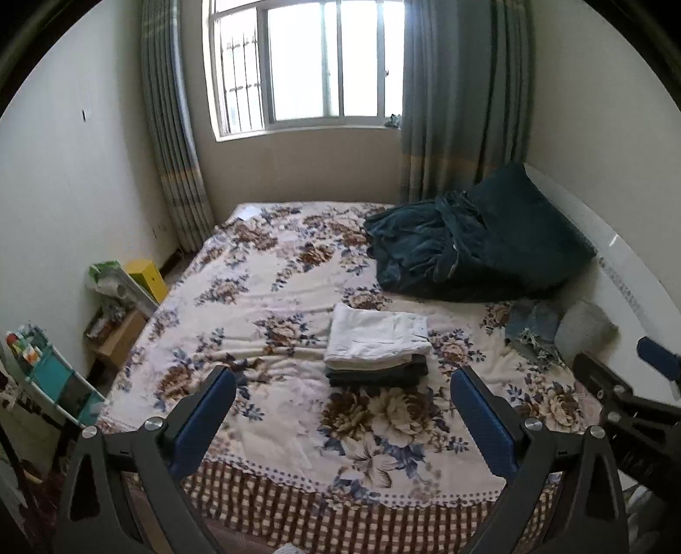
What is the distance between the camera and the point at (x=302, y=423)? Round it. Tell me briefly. Estimated at 63 centimetres.
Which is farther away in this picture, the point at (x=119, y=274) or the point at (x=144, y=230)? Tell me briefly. I'd go with the point at (x=144, y=230).
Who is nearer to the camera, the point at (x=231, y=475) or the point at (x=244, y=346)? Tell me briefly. The point at (x=231, y=475) is closest.
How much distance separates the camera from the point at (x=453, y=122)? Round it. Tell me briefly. 134 centimetres or so.
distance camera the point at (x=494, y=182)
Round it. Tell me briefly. I'd estimate 112 centimetres.
